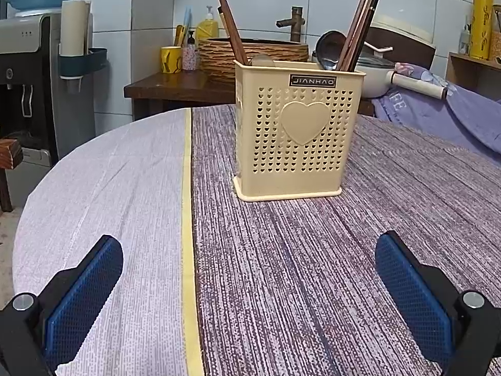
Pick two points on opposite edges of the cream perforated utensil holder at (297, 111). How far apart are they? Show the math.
Actual span ~ 13.5 cm
Edges: (235, 130), (351, 132)
Span in the image = sqrt((351 - 235)**2 + (132 - 130)**2) = 116 px
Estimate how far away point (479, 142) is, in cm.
70.6
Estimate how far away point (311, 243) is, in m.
0.29
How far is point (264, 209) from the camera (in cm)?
34.9
